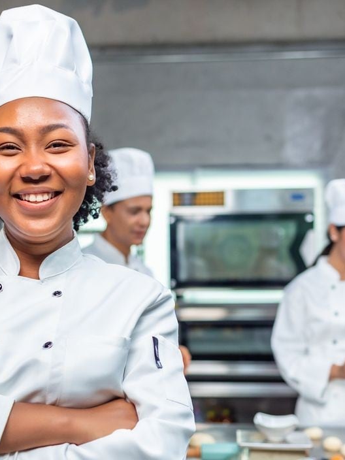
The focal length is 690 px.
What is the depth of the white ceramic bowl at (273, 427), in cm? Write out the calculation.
Edges: (253, 420), (298, 423)
Physical span ≈ 13.6 cm
Span in the image = sqrt((298 - 253)^2 + (423 - 420)^2) = 45 px
Depth = focal length * physical span / span in the image = 690 * 13.6 / 45 = 208.5 cm
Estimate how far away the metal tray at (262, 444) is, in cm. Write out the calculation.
Edges: (236, 439), (312, 442)
Physical span ≈ 22.1 cm
Span in the image = sqrt((312 - 236)^2 + (442 - 439)^2) = 76 px
Depth = focal length * physical span / span in the image = 690 * 22.1 / 76 = 200.6 cm
